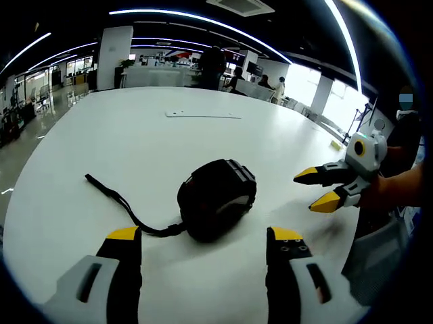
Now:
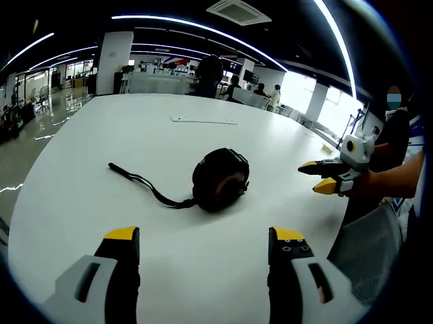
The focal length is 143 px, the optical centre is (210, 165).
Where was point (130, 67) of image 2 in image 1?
[131, 61]
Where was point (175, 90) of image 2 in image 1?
[176, 83]
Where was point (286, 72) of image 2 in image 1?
[290, 64]
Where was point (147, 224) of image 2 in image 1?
hidden
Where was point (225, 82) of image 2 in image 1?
[228, 73]
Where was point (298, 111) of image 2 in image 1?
[303, 104]
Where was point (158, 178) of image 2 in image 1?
[139, 194]
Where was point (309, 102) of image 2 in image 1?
[314, 95]
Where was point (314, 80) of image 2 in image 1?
[319, 73]
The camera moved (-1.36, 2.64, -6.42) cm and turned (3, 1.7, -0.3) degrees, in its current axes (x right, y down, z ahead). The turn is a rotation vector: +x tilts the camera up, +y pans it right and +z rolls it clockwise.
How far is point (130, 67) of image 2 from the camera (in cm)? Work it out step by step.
In image 1: (131, 61)
Lens distortion: too large to triangulate
Depth ≈ 229.0 cm
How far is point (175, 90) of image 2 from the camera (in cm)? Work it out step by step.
In image 1: (176, 83)
Lens distortion: too large to triangulate
Depth ≈ 99.4 cm
